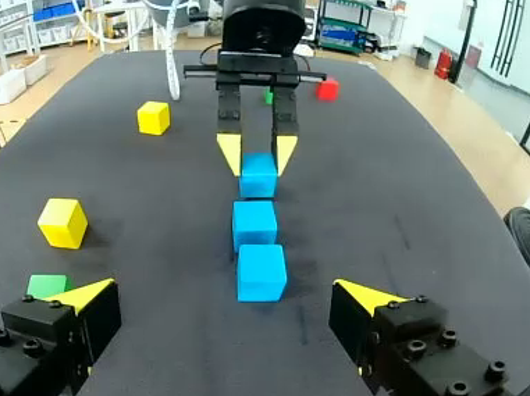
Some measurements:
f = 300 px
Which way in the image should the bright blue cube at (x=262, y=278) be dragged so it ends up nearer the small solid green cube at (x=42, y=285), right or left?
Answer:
left
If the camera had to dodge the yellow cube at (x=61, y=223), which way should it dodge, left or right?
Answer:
right
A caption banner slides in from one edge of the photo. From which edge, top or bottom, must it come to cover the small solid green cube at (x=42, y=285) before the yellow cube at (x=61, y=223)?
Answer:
bottom
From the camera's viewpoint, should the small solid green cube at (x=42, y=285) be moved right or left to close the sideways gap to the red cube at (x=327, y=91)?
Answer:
right
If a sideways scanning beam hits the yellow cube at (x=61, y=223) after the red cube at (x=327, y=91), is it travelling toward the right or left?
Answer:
left
